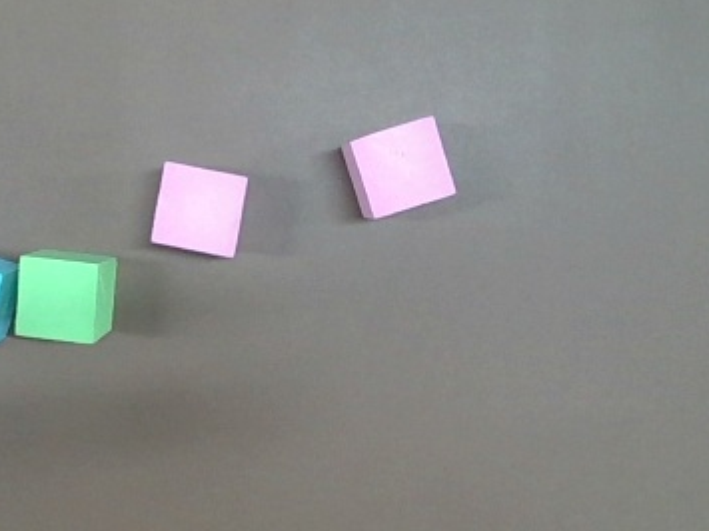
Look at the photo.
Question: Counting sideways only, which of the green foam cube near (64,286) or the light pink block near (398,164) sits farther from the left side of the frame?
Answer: the light pink block

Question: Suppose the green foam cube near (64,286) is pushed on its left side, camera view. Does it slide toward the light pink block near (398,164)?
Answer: yes

